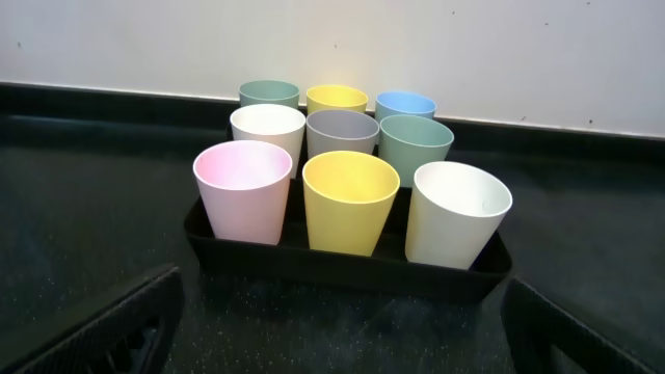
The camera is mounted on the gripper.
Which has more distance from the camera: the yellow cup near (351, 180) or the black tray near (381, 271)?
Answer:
The yellow cup
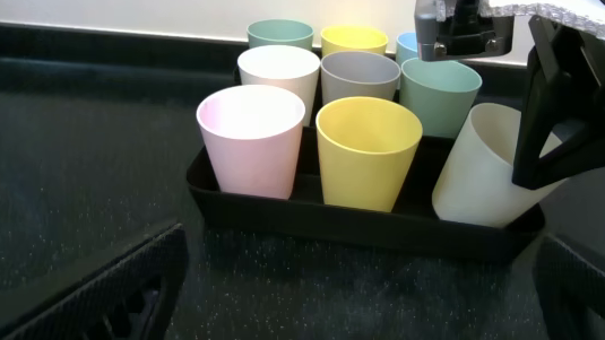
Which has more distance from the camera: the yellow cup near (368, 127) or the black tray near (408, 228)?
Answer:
The yellow cup
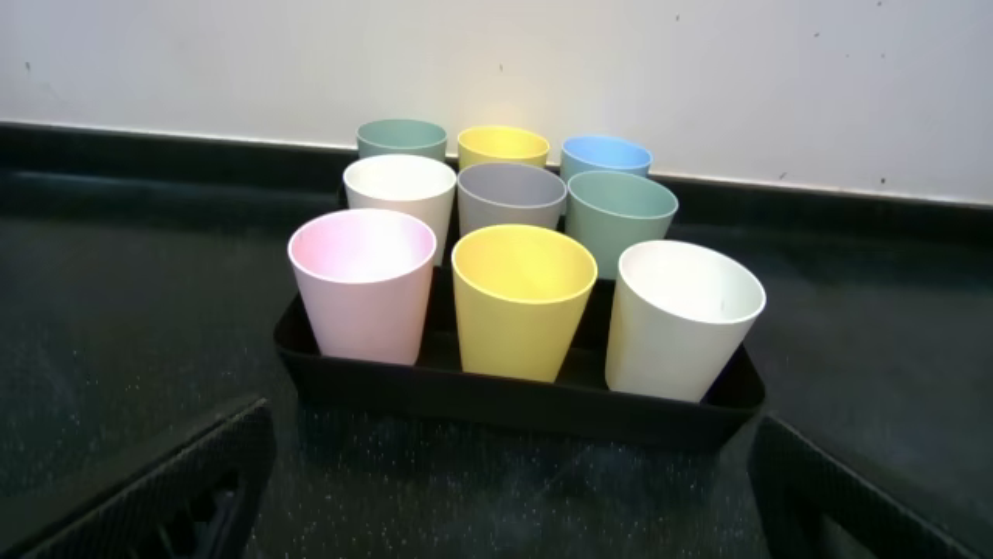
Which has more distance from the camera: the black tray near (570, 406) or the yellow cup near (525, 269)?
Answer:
The yellow cup
